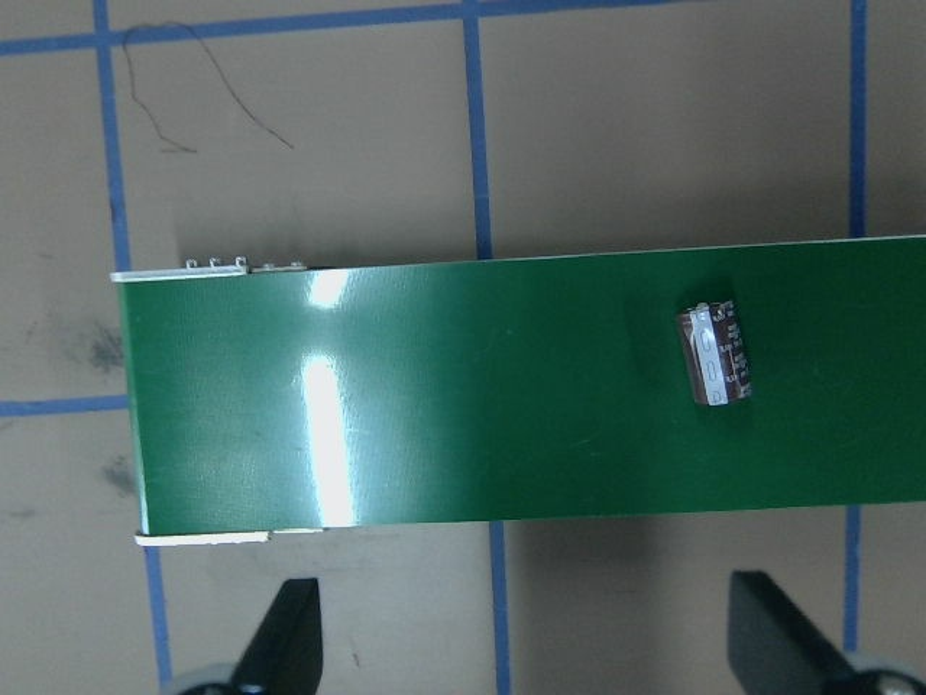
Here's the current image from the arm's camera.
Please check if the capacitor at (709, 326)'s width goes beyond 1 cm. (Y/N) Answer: Y.
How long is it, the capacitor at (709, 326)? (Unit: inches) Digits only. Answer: 2.2
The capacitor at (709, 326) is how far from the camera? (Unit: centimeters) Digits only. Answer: 36.0
